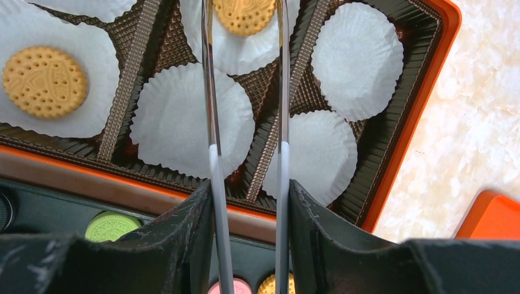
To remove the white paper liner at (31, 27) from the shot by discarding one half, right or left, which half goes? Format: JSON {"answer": "left"}
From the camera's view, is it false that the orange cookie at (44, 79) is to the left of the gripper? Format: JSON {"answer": "no"}
